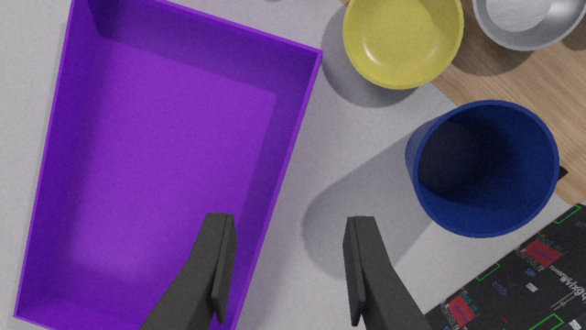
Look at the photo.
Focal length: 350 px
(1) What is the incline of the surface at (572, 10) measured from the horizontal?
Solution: 51°
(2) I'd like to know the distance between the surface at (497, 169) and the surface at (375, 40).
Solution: 0.14 m
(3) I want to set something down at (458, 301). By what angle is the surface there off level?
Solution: 90°
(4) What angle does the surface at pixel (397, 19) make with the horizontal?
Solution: 0°
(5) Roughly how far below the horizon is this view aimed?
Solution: 80°
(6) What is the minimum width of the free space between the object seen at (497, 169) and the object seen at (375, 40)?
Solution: 0.03 m
